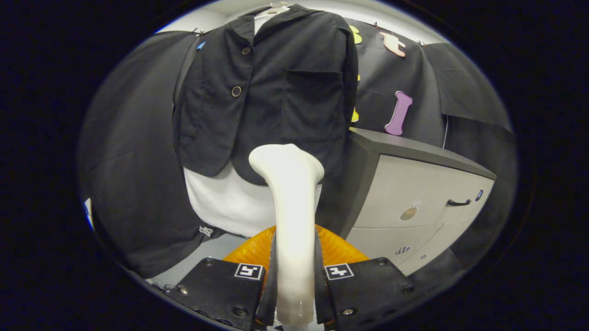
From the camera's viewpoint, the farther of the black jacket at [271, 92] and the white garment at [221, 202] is the white garment.
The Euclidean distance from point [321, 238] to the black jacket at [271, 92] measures 25cm.
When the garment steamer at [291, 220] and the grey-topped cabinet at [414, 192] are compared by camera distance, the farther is the grey-topped cabinet.
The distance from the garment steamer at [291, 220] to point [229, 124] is 22cm.
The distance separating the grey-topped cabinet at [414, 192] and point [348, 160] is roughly 13cm.
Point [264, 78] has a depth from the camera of 21cm.
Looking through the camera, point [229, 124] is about 23cm away.
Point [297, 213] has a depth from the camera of 12cm.
